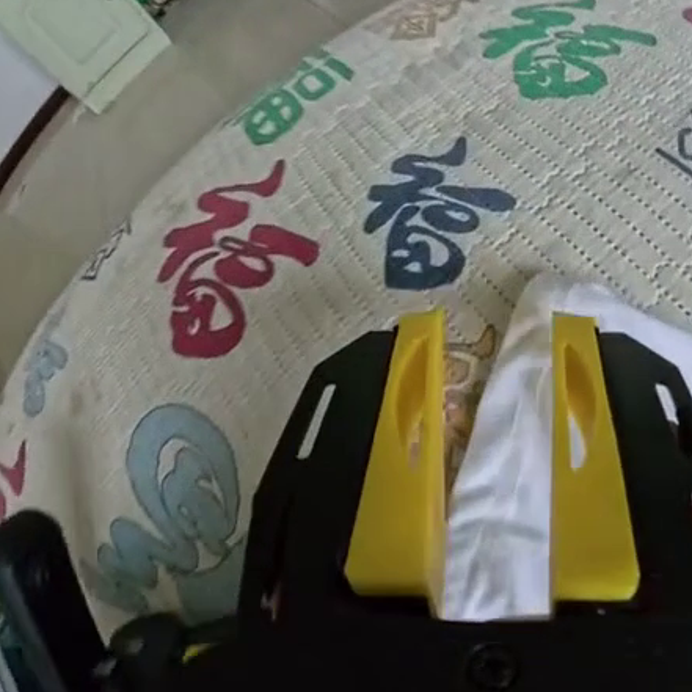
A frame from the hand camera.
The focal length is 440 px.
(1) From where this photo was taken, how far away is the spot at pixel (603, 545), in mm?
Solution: Depth: 56mm.
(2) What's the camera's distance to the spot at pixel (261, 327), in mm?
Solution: Its depth is about 301mm.
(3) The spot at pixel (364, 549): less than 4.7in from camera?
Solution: yes
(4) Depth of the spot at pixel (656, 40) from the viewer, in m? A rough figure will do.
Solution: Somewhere near 0.22m.
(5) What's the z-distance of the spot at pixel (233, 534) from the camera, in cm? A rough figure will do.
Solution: Close to 28cm.
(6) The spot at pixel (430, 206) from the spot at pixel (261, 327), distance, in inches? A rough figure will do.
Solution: I get 5in.
